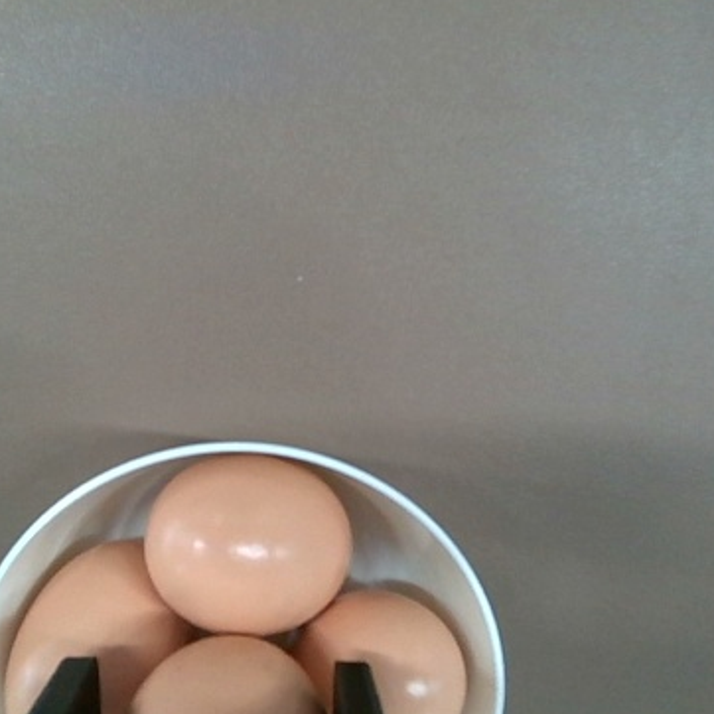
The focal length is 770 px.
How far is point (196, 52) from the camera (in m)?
0.183
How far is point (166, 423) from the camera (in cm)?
20.0
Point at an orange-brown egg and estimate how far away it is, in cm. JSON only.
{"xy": [383, 628], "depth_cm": 16.7}
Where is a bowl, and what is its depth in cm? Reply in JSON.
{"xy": [405, 553], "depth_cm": 18.1}
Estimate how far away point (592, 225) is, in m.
0.194
